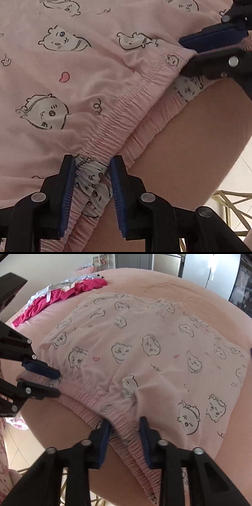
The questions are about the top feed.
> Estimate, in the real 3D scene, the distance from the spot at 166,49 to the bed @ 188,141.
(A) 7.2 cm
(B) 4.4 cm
(A)
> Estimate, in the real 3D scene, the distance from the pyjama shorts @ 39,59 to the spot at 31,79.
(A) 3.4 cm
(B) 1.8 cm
(B)
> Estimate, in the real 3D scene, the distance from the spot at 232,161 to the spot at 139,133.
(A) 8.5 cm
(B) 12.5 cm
(A)
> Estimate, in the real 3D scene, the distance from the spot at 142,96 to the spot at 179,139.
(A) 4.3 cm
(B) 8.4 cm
(A)
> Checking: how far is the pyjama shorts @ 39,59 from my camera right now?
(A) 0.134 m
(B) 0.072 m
(A)
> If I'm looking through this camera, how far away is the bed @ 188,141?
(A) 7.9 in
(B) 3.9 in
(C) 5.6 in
(C)
